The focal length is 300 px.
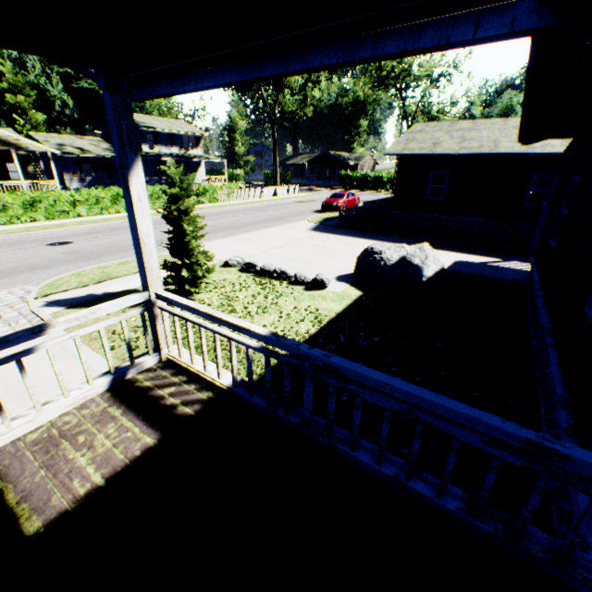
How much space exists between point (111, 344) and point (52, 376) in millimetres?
1155

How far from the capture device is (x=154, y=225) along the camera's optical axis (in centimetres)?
1931

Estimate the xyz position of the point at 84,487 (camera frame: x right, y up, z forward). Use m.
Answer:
(-1.87, -1.69, 2.62)

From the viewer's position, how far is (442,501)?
96.0 inches

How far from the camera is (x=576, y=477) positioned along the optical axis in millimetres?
1861

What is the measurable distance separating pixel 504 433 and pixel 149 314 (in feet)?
13.5

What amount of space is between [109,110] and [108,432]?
3426mm

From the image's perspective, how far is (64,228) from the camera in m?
17.5

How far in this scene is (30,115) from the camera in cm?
4175

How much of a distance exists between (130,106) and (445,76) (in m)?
69.5

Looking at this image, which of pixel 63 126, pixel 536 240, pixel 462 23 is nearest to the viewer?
pixel 462 23

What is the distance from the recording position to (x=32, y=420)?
317 centimetres

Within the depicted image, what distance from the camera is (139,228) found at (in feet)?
11.7

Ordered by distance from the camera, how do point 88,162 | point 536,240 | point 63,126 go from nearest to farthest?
point 536,240 < point 88,162 < point 63,126

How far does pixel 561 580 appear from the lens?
2059 millimetres

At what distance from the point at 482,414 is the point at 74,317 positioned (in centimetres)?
397

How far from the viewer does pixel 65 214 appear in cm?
2003

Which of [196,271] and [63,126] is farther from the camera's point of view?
[63,126]

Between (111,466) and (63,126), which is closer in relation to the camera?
(111,466)

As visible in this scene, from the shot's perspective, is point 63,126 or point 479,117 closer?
point 63,126

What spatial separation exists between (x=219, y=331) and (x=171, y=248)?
5578 mm

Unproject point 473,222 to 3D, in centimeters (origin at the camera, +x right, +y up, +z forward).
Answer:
(1052, 437, 1758)

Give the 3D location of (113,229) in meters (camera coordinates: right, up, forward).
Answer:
(-10.95, 3.96, 17.73)
